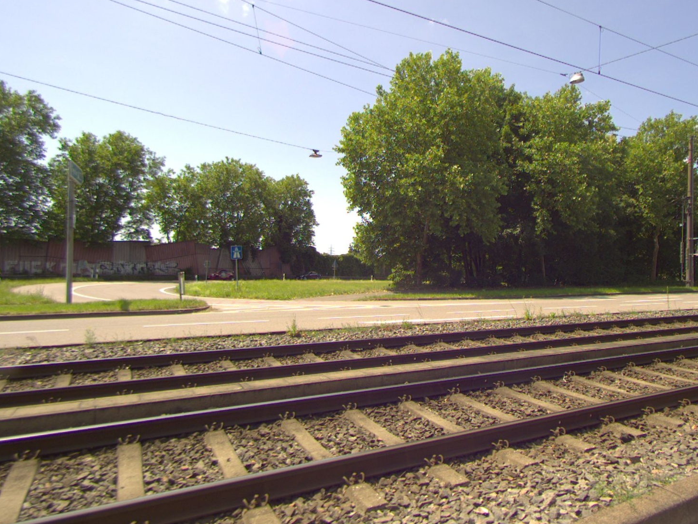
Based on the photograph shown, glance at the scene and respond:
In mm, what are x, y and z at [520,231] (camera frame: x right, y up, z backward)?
(12638, 2195, -33795)

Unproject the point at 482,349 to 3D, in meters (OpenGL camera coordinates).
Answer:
(2.22, -1.40, -7.69)

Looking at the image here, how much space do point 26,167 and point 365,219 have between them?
37618 mm

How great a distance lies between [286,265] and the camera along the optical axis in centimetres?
7911

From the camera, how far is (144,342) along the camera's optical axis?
27.1 feet

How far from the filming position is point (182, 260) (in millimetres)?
64632

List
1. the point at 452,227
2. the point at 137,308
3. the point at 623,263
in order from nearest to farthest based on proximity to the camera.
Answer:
the point at 137,308
the point at 452,227
the point at 623,263

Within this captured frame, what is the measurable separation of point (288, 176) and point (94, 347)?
71.1 meters

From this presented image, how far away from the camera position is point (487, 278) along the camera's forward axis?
36.2 m

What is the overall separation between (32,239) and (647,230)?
62.9 meters

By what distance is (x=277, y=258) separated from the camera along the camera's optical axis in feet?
254

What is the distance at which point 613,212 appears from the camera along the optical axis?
1458 inches

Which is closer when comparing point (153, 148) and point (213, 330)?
point (213, 330)

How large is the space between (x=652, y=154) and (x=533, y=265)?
13963 mm

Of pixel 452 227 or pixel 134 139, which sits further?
pixel 134 139

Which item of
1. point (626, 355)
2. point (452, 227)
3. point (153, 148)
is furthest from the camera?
point (153, 148)

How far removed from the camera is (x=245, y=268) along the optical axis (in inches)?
2857

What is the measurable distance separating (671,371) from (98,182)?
58271mm

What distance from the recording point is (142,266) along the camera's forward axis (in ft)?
196

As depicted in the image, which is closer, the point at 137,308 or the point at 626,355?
the point at 626,355

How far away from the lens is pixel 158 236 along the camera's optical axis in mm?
69023

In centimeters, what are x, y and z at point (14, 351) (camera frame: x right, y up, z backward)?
(-494, -128, -742)

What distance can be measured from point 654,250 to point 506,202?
14813 millimetres
